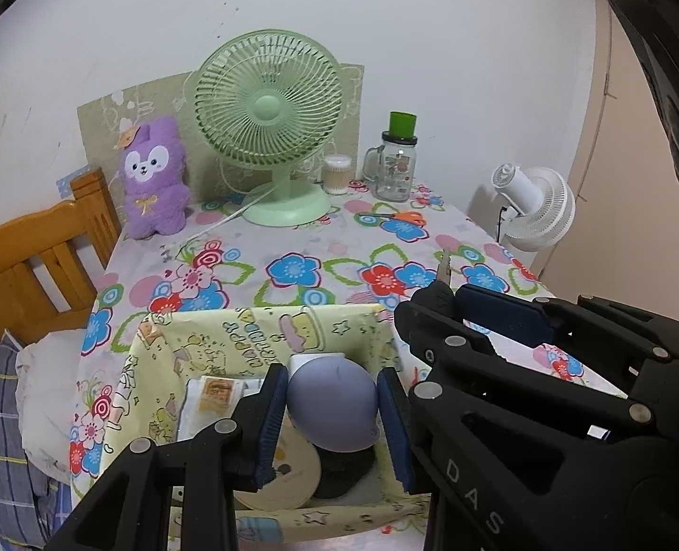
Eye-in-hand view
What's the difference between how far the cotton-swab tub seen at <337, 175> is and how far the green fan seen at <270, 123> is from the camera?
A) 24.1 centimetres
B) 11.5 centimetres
A) 24.1 centimetres
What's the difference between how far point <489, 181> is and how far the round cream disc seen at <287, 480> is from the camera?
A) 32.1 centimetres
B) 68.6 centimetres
B) 68.6 centimetres
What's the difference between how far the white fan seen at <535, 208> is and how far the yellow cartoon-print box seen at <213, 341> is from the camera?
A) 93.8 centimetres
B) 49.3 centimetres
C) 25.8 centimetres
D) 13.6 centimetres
B) 49.3 centimetres
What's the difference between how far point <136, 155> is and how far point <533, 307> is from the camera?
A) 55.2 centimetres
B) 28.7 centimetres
B) 28.7 centimetres
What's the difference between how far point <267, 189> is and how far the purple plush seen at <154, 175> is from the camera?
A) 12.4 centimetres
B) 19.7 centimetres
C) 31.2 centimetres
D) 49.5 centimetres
A) 12.4 centimetres
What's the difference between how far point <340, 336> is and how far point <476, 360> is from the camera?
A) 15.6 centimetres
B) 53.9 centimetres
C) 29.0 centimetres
A) 15.6 centimetres
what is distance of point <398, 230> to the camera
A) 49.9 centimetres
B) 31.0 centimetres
A) 49.9 centimetres
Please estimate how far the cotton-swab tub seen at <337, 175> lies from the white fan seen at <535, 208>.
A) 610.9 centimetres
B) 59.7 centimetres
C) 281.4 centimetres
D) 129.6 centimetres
B) 59.7 centimetres
